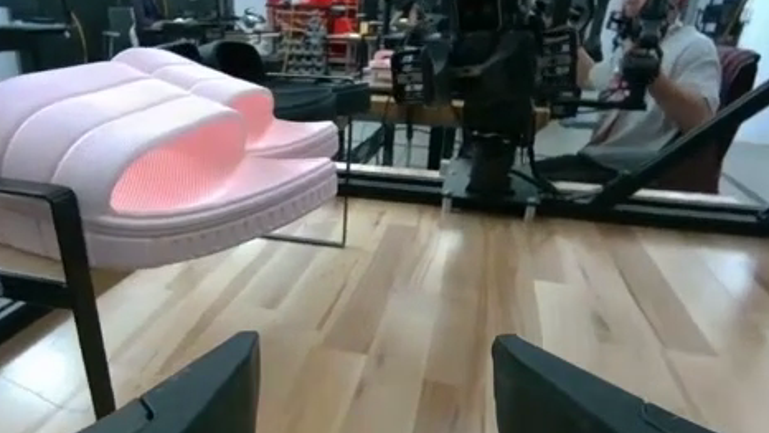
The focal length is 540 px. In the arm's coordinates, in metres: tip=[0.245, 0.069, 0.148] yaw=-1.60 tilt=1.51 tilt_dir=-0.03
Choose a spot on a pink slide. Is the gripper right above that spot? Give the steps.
Pink slide: at (94, 129)
Where the gripper would land: below the image
Gap right in the image ~ -0.099 m
Gap up in the image ~ 0.106 m
Image right, in the arm's axes = (cos(yaw), sin(yaw)) = (cos(-1.60), sin(-1.60)) = (-0.029, -1.000)
Image up, in the arm's axes = (-sin(yaw), cos(yaw)) = (1.000, -0.029)
Move = gap right * image right + gap up * image up = -0.099 * (-0.029, -1.000) + 0.106 * (1.000, -0.029) = (0.109, 0.096) m
Goal = tip + move = (0.245, 0.069) + (0.109, 0.096) = (0.354, 0.165) m
Distance to move = sqrt(0.109**2 + 0.096**2) = 0.145 m
Lined up (within 0.02 m)? 0.145 >= 0.02, so no
